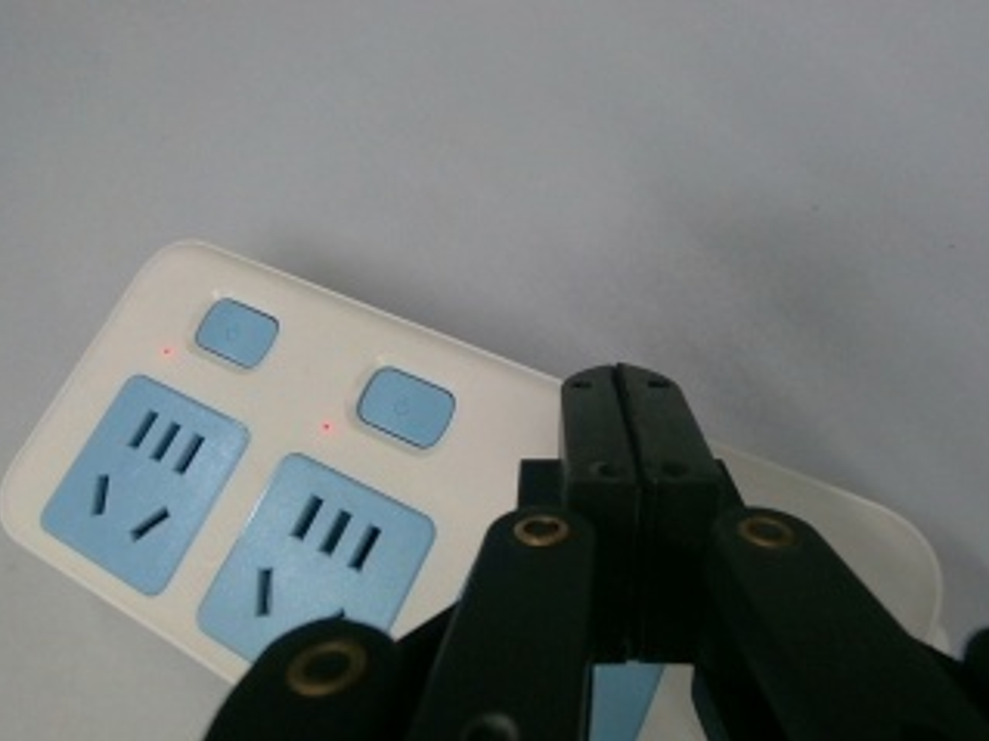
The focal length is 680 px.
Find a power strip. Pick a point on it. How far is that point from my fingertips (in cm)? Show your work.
Where the fingertips would meet: at (597, 411), depth ~ 11.2 cm
Power strip: at (258, 482), depth ~ 12.4 cm
Forward = object depth - fingertip depth = 12.4 - 11.2 = 1.2 cm
Right of the fingertips ~ -6.2 cm
Down from the fingertips ~ 1.4 cm
Straight-line distance = sqrt(forward**2 + right**2 + down**2) = sqrt(1.2**2 + (-6.2)**2 + 1.4**2) = 6.5 cm
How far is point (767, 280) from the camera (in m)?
0.148
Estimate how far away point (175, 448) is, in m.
0.131
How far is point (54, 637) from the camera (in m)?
0.156
